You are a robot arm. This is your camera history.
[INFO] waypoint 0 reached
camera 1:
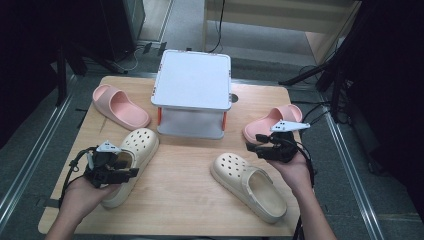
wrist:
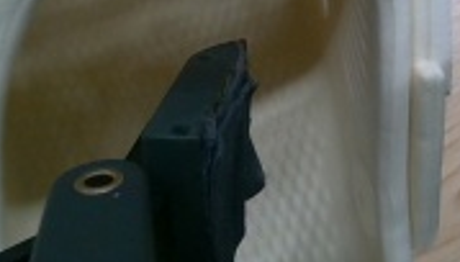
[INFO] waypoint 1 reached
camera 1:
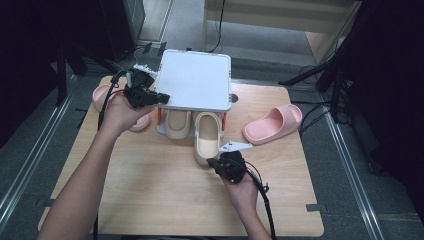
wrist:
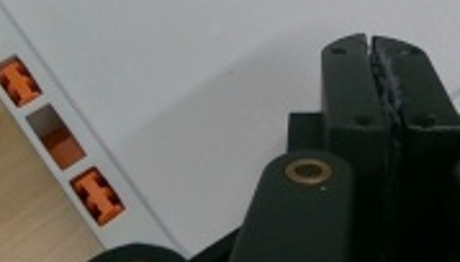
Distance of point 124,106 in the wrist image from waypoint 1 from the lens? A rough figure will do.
approx. 15 centimeters
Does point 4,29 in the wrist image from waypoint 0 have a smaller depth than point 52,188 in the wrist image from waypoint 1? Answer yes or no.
yes
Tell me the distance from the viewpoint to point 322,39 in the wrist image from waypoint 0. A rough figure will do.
approx. 17 centimeters
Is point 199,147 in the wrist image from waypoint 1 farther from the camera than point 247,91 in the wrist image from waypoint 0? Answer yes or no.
yes
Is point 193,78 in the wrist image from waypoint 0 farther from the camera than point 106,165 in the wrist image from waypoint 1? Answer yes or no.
no
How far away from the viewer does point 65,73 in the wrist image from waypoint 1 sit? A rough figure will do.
approx. 15 centimeters
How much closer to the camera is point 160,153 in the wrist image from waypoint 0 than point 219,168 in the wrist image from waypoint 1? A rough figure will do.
6 centimeters
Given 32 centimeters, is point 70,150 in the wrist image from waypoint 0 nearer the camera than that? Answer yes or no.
yes
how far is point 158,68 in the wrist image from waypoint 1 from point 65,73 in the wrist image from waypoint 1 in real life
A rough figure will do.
approx. 2 centimeters
